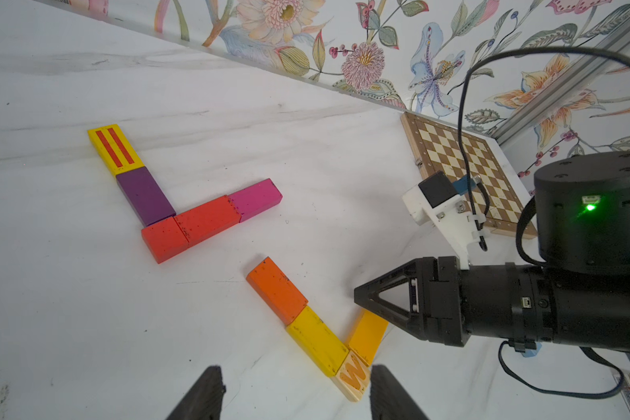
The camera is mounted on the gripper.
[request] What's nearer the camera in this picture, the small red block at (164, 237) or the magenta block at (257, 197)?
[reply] The small red block
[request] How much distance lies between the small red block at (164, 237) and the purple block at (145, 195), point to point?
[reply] 1.8 inches
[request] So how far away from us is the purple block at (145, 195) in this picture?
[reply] 10.1 inches
